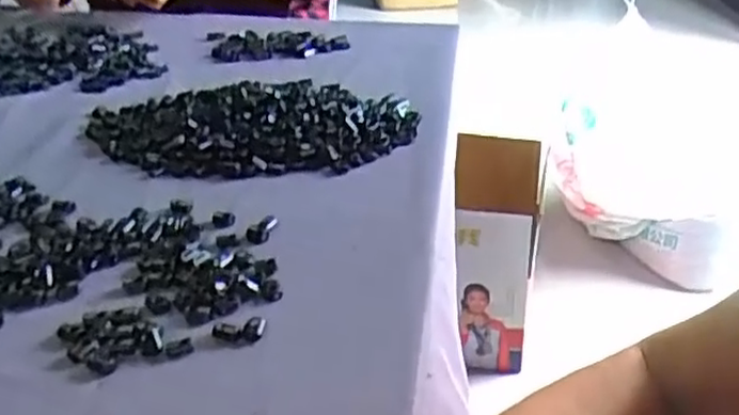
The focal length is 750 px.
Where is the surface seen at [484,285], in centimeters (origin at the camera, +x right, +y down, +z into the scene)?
(17.1, 11.6, 109.5)

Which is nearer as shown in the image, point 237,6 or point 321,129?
point 321,129

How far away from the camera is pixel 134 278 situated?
51.9 cm

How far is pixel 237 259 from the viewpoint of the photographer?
529 millimetres

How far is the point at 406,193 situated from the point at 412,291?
13.4cm

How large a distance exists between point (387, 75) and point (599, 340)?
809 mm

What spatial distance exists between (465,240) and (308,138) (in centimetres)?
45.2

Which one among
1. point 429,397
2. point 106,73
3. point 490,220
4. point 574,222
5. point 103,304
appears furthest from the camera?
point 574,222

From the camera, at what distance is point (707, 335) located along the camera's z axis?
12.55 inches

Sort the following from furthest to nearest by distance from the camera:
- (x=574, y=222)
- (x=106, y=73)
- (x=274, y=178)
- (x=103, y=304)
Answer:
1. (x=574, y=222)
2. (x=106, y=73)
3. (x=274, y=178)
4. (x=103, y=304)

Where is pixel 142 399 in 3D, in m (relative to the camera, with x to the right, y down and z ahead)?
(-0.120, 0.104, 0.424)

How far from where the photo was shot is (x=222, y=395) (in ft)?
1.376

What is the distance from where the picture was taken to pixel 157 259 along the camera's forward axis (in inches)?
20.87

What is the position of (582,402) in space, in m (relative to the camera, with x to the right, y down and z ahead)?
(0.097, 0.090, 0.327)

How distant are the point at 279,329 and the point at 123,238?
0.503ft

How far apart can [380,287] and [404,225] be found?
0.294 feet

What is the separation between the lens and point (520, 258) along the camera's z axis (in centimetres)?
105.4

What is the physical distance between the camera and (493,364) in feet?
3.826

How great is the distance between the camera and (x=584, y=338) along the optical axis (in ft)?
4.587

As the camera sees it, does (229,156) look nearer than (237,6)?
Yes

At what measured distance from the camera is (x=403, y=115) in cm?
71.4

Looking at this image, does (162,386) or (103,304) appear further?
(103,304)

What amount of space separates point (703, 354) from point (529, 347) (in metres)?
1.122
